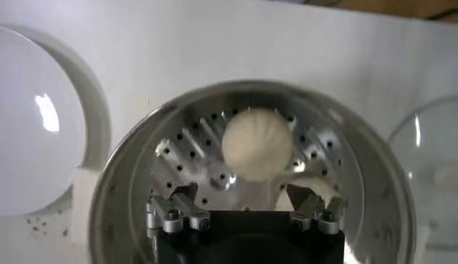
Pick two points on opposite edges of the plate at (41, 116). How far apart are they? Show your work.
Real size: about 27.5 cm
Edges: (43, 49), (43, 206)
Size in the image = 206 - 49 = 157 px
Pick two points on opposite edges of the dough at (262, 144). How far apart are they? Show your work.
Real size: about 7.3 cm
Edges: (222, 144), (292, 144)
Size in the image = 292 - 222 = 70 px
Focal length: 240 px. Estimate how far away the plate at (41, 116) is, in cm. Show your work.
Depth = focal length * real size / size in the image = 240 * 27.5 / 157 = 42.0 cm
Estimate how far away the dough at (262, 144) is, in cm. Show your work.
Depth = focal length * real size / size in the image = 240 * 7.3 / 70 = 25.0 cm
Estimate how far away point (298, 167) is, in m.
0.275
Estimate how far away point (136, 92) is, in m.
0.403
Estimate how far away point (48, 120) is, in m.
0.405
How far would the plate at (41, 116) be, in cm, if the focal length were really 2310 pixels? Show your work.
Depth = focal length * real size / size in the image = 2310 * 27.5 / 157 = 404.6 cm
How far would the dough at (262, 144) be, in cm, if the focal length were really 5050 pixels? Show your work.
Depth = focal length * real size / size in the image = 5050 * 7.3 / 70 = 526.6 cm
